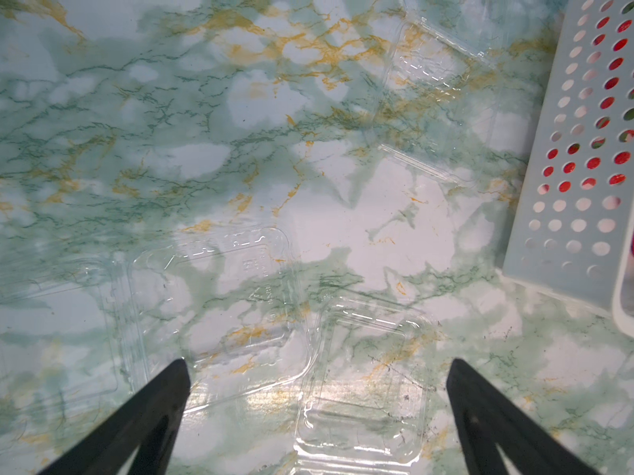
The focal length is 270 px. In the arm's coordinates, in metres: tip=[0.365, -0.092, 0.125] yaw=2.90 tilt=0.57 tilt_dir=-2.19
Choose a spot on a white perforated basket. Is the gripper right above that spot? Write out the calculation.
White perforated basket: at (568, 253)
Where the gripper would land: (279, 302)
Offset right in the picture ~ 0.205 m
Offset up in the picture ~ 0.035 m
Picture right, in the arm's axes = (cos(yaw), sin(yaw)) = (cos(2.90), sin(2.90)) = (-0.971, 0.239)
Picture up, in the arm's axes = (-sin(yaw), cos(yaw)) = (-0.239, -0.971)
Move = offset right * picture right + offset up * picture up = 0.205 * (-0.971, 0.239) + 0.035 * (-0.239, -0.971) = (-0.207, 0.015) m
Target = tip + move = (0.365, -0.092) + (-0.207, 0.015) = (0.158, -0.077) m
Distance to move = sqrt((-0.207)**2 + 0.015**2) = 0.208 m
Lined up (within 0.02 m)? 0.208 >= 0.02, so no
